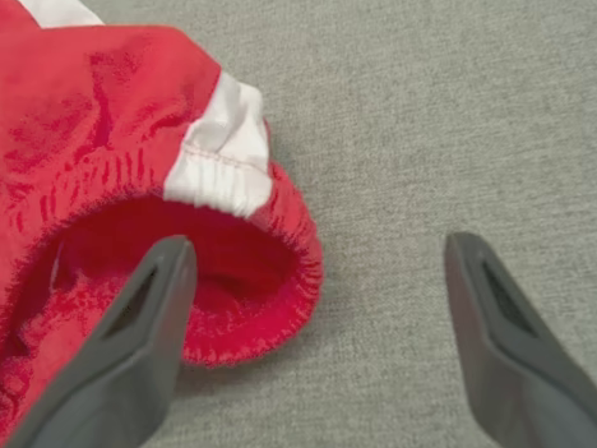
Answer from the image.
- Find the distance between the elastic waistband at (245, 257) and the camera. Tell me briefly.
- The depth of the elastic waistband at (245, 257) is 15.7 cm.
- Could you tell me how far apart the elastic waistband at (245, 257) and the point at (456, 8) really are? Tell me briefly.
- Between the elastic waistband at (245, 257) and the point at (456, 8), the distance is 14.1 cm.
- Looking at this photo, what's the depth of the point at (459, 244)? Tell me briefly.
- The point at (459, 244) is at a depth of 10.2 cm.
